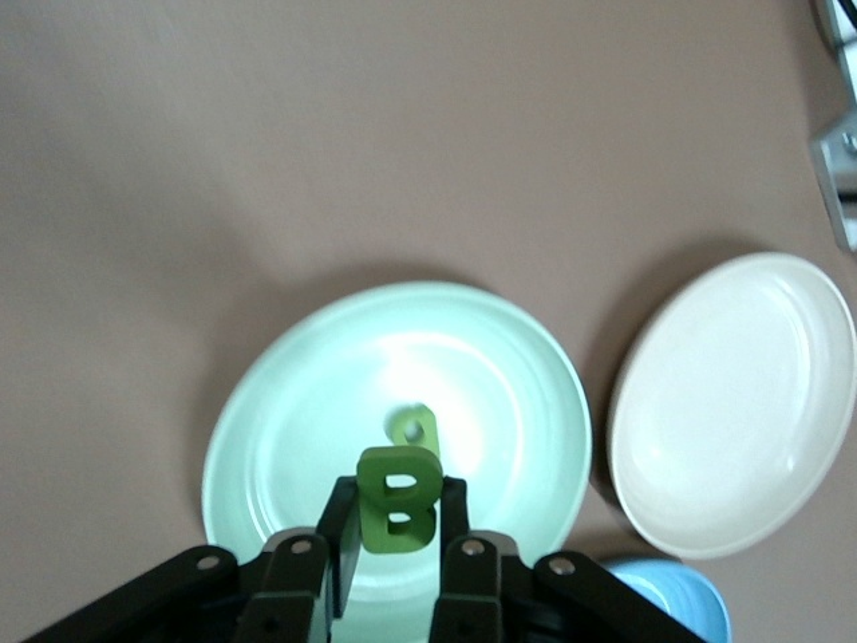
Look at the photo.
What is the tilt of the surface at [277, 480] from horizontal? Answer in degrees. 11
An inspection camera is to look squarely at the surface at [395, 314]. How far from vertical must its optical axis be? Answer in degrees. 32
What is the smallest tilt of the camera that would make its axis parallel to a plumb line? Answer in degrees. 21
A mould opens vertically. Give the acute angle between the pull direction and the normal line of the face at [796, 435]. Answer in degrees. 20
